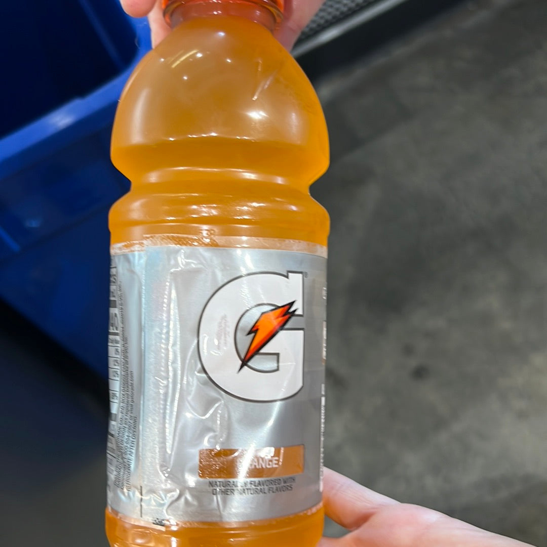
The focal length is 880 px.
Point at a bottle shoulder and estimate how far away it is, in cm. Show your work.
Pixel: (220, 107)
Edges: (120, 101), (322, 112)
Apparent span = sqrt((322 - 120)^2 + (112 - 101)^2) = 202 px
True span ≈ 7.0 cm
Depth = focal length * true span / apparent span = 880 * 7.0 / 202 = 30.5 cm
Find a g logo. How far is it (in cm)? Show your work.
Pixel: (255, 337)
Edges: (249, 400), (262, 274)
Apparent span = sqrt((262 - 249)^2 + (400 - 274)^2) = 127 px
True span ≈ 4.1 cm
Depth = focal length * true span / apparent span = 880 * 4.1 / 127 = 28.4 cm
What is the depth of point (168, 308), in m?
0.283
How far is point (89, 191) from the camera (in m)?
0.378
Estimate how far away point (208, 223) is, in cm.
28.6
